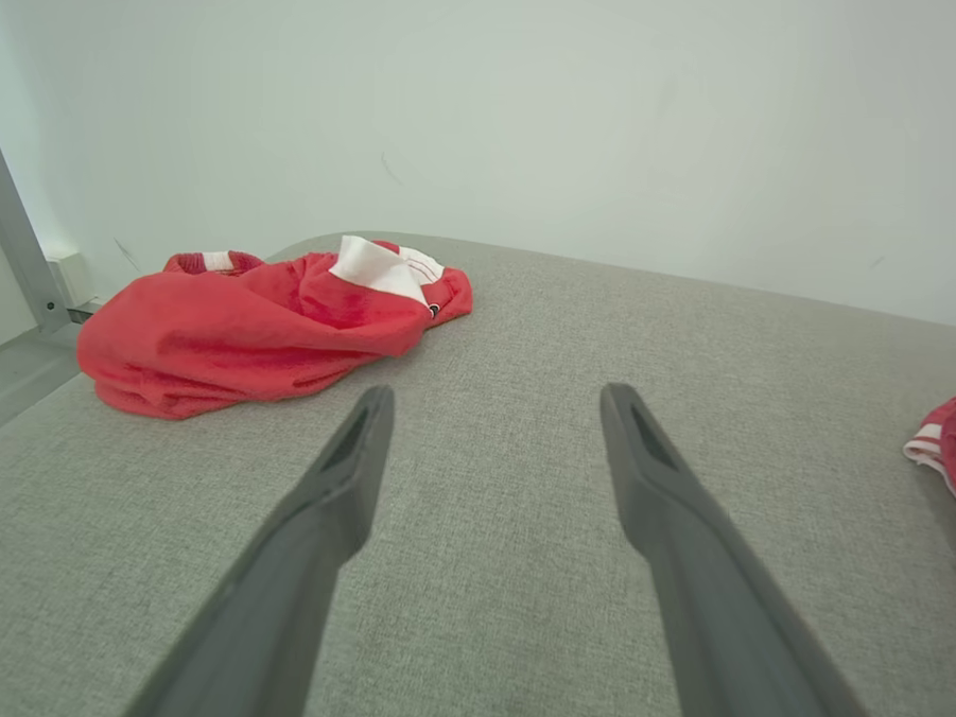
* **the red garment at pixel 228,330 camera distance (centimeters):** 24.3
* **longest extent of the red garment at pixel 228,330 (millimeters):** 229
